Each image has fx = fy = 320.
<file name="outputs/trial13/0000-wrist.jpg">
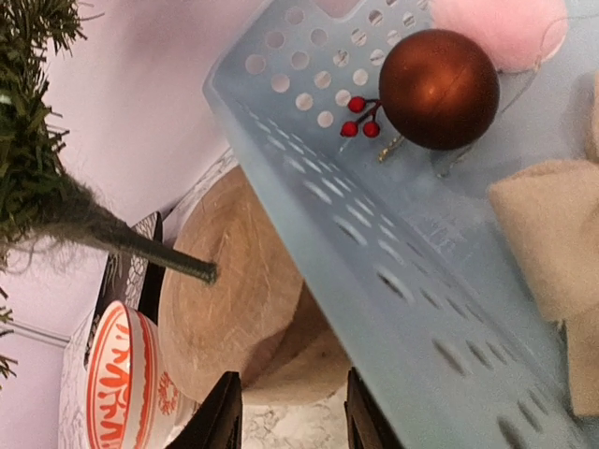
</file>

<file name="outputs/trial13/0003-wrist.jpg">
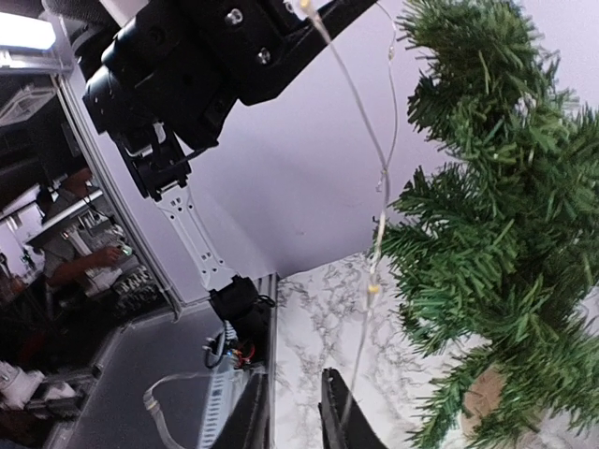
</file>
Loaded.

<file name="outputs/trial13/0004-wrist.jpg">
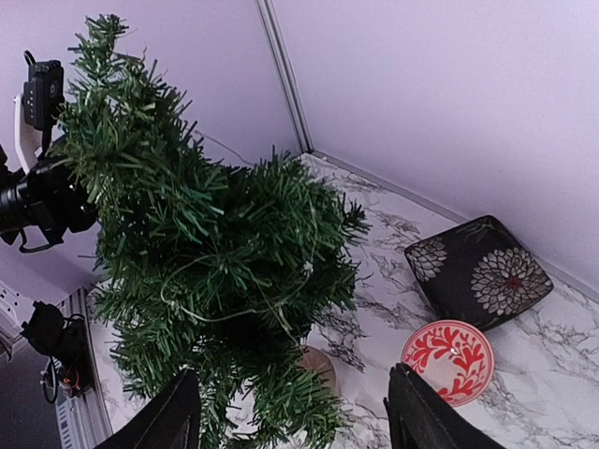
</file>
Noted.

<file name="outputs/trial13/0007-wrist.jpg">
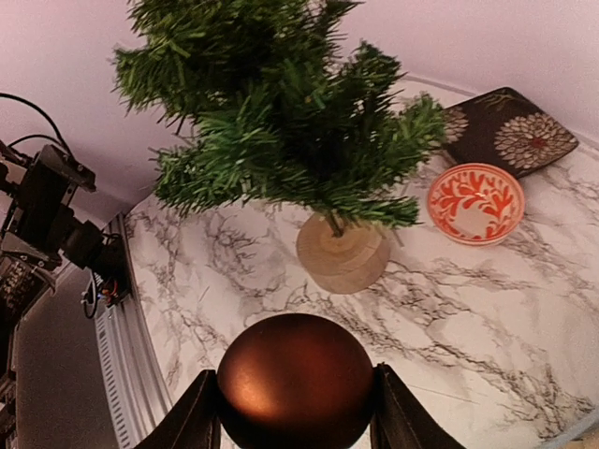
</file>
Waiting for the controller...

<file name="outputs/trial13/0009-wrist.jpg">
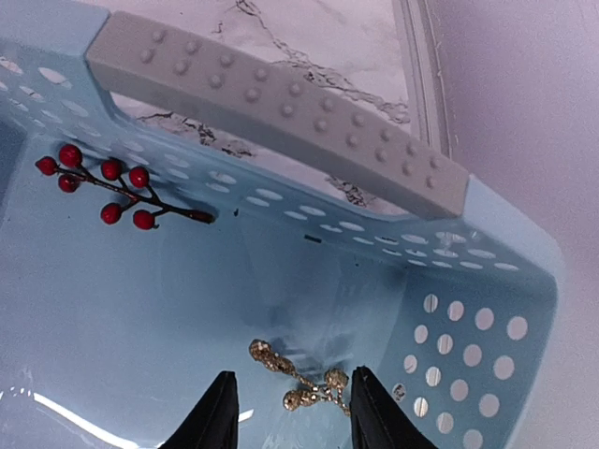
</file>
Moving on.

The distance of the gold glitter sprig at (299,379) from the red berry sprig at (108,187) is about 11.2 cm.
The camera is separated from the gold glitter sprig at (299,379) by 13.1 cm.
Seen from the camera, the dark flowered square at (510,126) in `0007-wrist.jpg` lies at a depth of 41.7 cm.
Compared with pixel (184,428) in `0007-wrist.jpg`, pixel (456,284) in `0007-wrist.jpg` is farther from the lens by 26.6 cm.
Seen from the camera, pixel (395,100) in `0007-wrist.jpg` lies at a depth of 59.6 cm.
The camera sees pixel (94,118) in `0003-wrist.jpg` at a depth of 19.1 cm.
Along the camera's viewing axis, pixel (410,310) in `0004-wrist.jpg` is 45.1 cm out.
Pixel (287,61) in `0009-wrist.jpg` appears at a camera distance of 14.0 cm.
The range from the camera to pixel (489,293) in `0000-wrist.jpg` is 9.6 cm.
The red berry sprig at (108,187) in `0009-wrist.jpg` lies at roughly 10.6 cm from the camera.
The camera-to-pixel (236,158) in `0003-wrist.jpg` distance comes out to 71.7 cm.
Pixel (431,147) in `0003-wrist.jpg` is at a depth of 71.5 cm.
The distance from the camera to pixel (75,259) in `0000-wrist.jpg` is 44.6 cm.
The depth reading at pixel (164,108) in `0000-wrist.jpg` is 28.6 cm.
